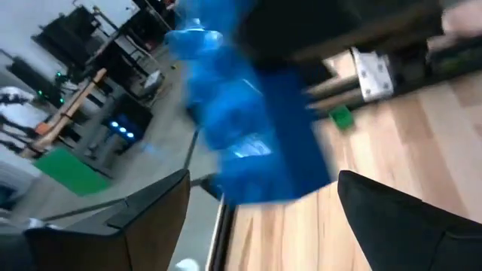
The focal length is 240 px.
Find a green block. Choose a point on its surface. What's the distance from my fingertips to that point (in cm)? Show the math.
Where the fingertips would meet: at (265, 180), depth: about 11.0 cm
Green block: at (57, 164), depth: about 279.5 cm
Ahead = object depth - fingertip depth = 279.5 - 11.0 = 268.5 cm
Right of the fingertips: about -216.3 cm
Down from the fingertips: about 29.4 cm
Total distance = sqrt(ahead^2 + right^2 + down^2) = sqrt(268.5^2 + (-216.3)^2 + 29.4^2) = 346.0 cm
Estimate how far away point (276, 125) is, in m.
0.063
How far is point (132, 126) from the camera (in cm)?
318.8
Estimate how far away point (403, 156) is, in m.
0.371
